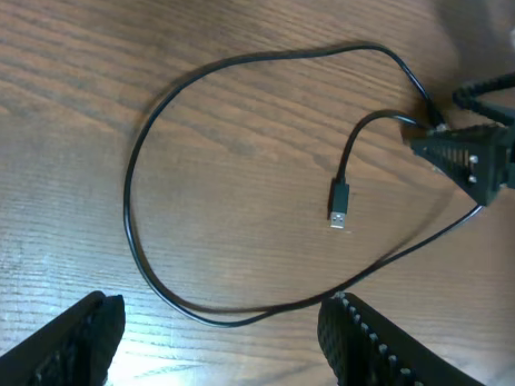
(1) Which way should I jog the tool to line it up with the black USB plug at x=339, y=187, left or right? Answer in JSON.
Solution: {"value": "right"}
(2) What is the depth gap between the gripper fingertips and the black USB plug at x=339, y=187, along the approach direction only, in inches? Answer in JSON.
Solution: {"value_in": 8.6}
